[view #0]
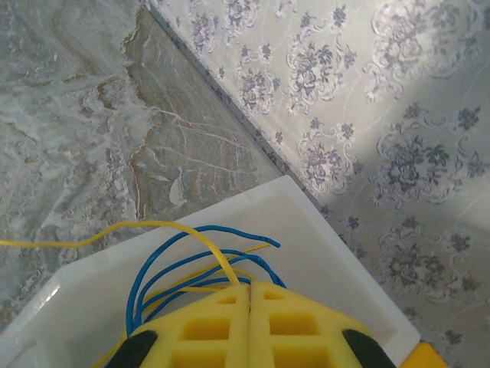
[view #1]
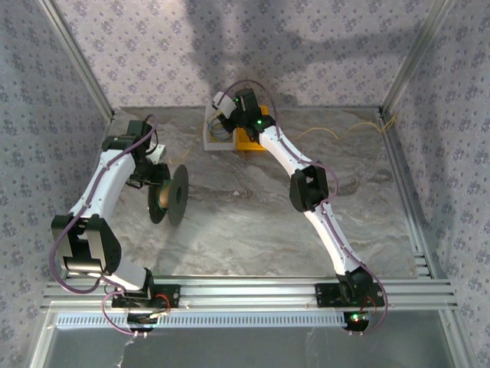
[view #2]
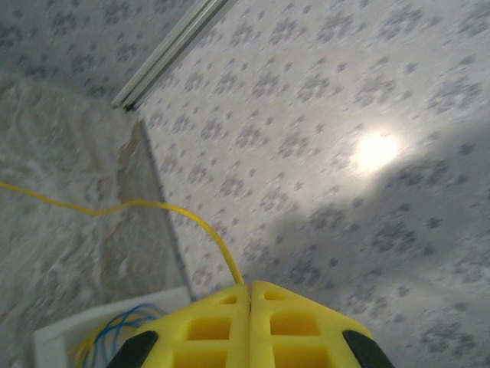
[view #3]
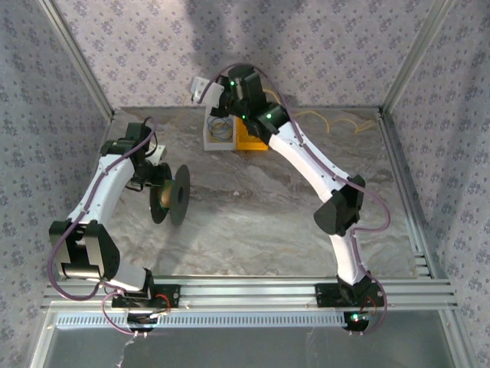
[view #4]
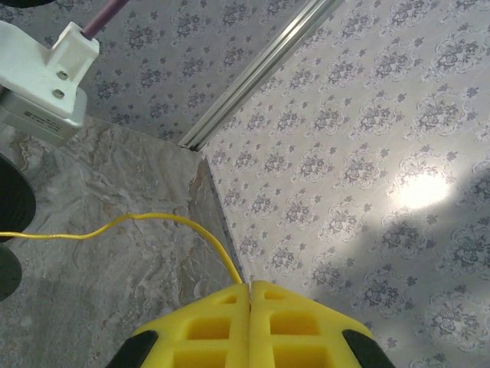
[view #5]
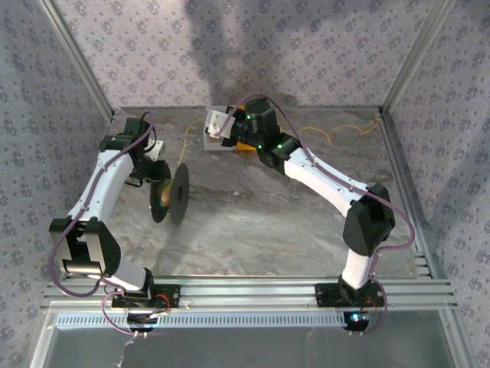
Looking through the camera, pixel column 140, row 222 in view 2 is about 53.6 cm away.
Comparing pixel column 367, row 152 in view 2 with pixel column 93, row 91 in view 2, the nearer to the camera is pixel column 367, row 152 in view 2.
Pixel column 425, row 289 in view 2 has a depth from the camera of 33.5 cm.
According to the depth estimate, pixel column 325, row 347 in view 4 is 5.8 cm from the camera.
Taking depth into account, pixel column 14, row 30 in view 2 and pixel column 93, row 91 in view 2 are 17.9 cm apart.
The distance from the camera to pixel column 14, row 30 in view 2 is 48.0 cm.
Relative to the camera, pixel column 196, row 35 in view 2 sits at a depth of 57.8 cm.
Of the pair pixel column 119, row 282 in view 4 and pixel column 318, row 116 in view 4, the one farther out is pixel column 318, row 116 in view 4.
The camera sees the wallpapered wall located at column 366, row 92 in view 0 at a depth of 22.6 cm.
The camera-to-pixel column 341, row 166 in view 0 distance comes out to 26.8 cm.
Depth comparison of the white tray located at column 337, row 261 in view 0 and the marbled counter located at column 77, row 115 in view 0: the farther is the marbled counter.
